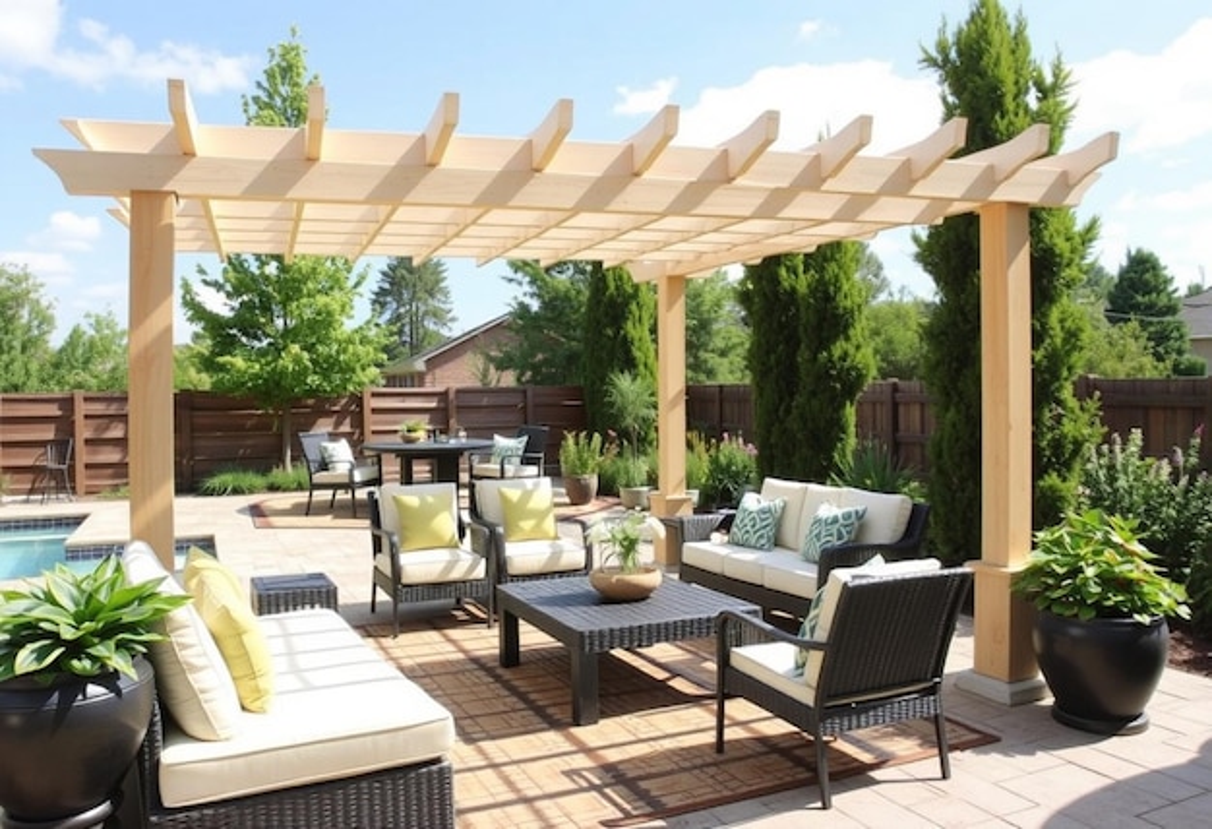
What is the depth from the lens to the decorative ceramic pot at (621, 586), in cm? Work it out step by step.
Edges: (590, 583), (662, 581)
True size across the line of sight: about 38.5 cm
Size in the image = sqrt((662 - 590)^2 + (583 - 581)^2) = 72 px
Focal length: about 980 px
Depth = focal length * true size / size in the image = 980 * 38.5 / 72 = 524.0 cm
